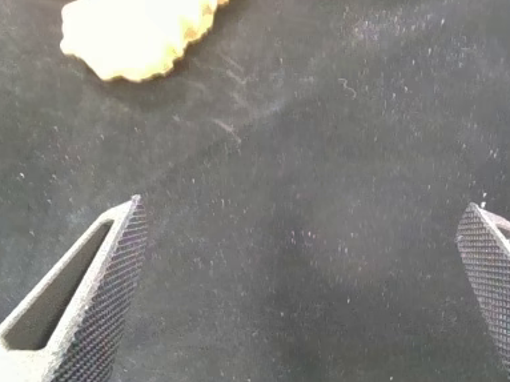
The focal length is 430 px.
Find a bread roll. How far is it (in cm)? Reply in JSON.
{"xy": [141, 32], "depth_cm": 21.9}
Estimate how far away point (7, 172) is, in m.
0.208
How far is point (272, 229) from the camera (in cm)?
19.8
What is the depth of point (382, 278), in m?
0.189
